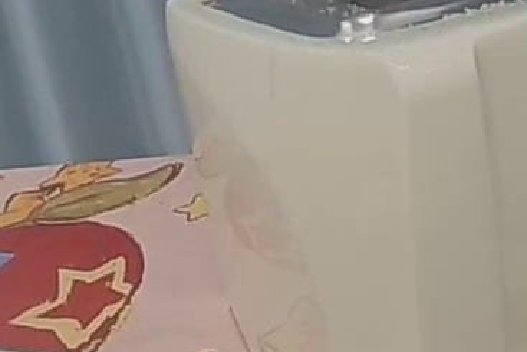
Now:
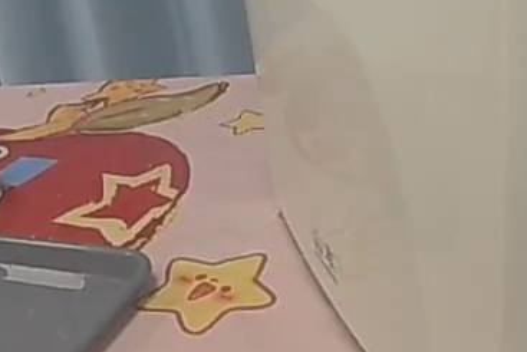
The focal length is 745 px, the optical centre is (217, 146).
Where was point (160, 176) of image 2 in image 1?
[114, 269]
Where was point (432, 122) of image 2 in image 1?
[348, 262]
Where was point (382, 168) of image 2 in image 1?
[309, 295]
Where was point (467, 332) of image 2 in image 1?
out of view
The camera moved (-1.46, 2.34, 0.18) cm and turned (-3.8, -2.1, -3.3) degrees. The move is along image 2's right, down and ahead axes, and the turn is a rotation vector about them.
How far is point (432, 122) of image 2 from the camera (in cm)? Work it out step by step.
Match in image 1: (348, 262)
Lens distortion: small
Corrected for the turn = (348, 262) rotated by (3.8, 2.1, 3.3) degrees = (370, 221)
Shift in y = 221 - 122 = 99 px
Pixels from centre = 221 - 146 = 75 px
Depth = (focal length * move down - pixels from centre * move ahead) / shift = (745 * 2.34 - 75 * 0.18) / 99 = (1743.3 - 13.5) / 99 = 1729.8 / 99 = 17.5 cm
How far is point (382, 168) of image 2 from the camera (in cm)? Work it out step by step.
Match in image 1: (309, 295)
Lens distortion: small
Corrected for the turn = (309, 295) rotated by (3.8, 2.1, 3.3) degrees = (328, 251)
Shift in y = 251 - 168 = 83 px
Pixels from centre = 251 - 146 = 105 px
Depth = (focal length * move down - pixels from centre * move ahead) / shift = (745 * 2.34 - 105 * 0.18) / 83 = (1743.3 - 18.9) / 83 = 1724.4 / 83 = 20.8 cm
